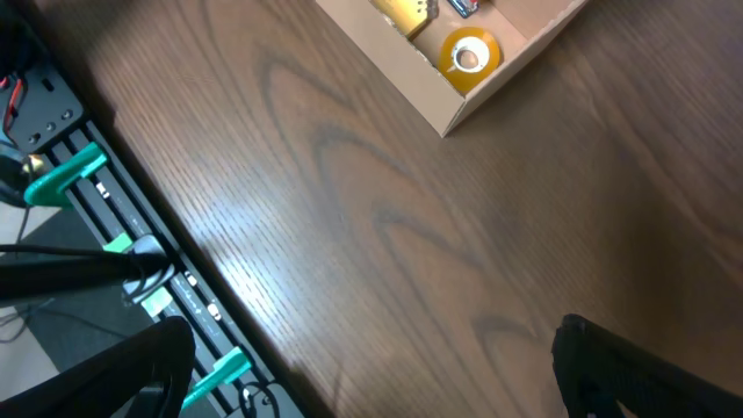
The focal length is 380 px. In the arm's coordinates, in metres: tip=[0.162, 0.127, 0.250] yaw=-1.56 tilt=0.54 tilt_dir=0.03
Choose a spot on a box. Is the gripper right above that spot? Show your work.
Box: at (525, 22)
Where the gripper would land: (372, 274)
Error right in the image ≈ 0.150 m
Error up in the image ≈ 0.246 m
Image right, in the arm's axes = (cos(yaw), sin(yaw)) = (cos(-1.56), sin(-1.56)) = (0.011, -1.000)
Image up, in the arm's axes = (-sin(yaw), cos(yaw)) = (1.000, 0.011)
Move = error right * image right + error up * image up = 0.150 * (0.011, -1.000) + 0.246 * (1.000, 0.011) = (0.248, -0.147) m
Target = tip + move = (0.162, 0.127) + (0.248, -0.147) = (0.410, -0.020) m
Length of the move = sqrt(0.248^2 + (-0.147)^2) = 0.288 m
Lined up (within 0.02 m)? 0.288 >= 0.02, so no
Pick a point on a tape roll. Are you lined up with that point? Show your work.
Tape roll: at (470, 50)
Where the gripper would land: (372, 274)
Error right in the image ≈ 0.093 m
Error up in the image ≈ 0.212 m
Image right, in the arm's axes = (cos(yaw), sin(yaw)) = (cos(-1.56), sin(-1.56)) = (0.011, -1.000)
Image up, in the arm's axes = (-sin(yaw), cos(yaw)) = (1.000, 0.011)
Move = error right * image right + error up * image up = 0.093 * (0.011, -1.000) + 0.212 * (1.000, 0.011) = (0.213, -0.091) m
Target = tip + move = (0.162, 0.127) + (0.213, -0.091) = (0.375, 0.036) m
Length of the move = sqrt(0.213^2 + (-0.091)^2) = 0.232 m
Lined up (within 0.02 m)? 0.232 >= 0.02, so no
